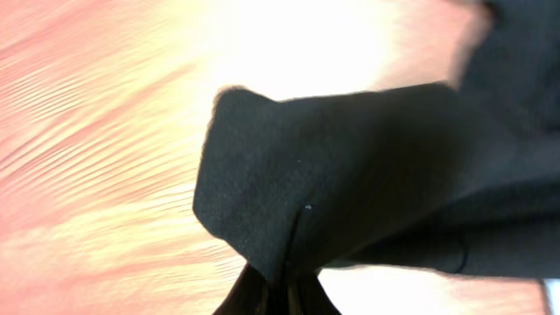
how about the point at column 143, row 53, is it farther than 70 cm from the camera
no
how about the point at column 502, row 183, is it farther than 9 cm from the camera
yes
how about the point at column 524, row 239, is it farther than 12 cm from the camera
yes
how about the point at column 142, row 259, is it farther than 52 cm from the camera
no
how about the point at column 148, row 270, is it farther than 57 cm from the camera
no
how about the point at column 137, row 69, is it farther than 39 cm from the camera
no
